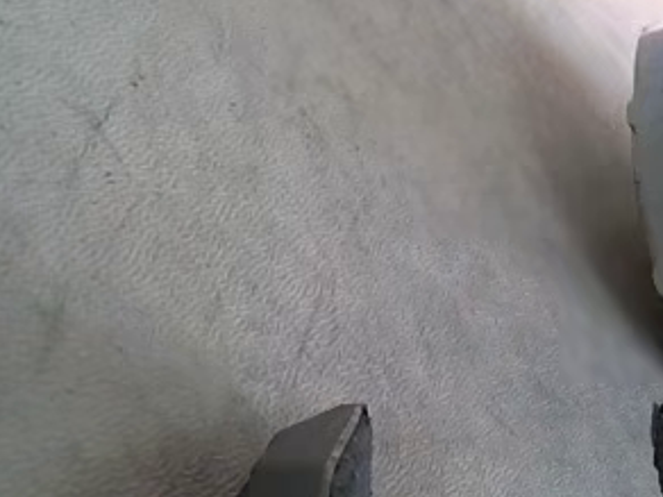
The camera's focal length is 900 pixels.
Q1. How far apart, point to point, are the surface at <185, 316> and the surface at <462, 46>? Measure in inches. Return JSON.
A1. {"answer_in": 5}

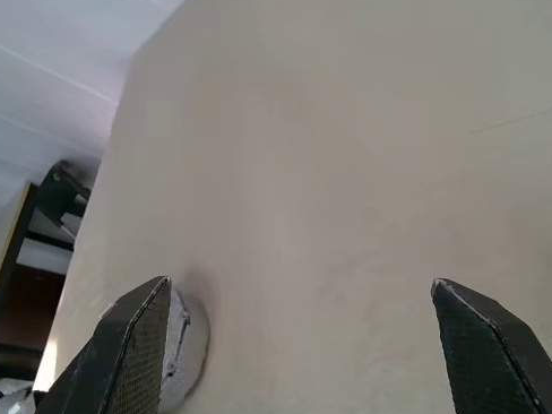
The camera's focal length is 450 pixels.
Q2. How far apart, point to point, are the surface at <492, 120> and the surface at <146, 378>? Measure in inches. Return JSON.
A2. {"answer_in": 7}

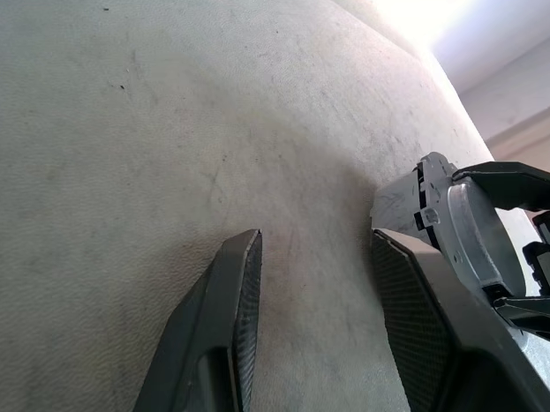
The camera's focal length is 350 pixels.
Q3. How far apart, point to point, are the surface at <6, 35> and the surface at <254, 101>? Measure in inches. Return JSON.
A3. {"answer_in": 3}

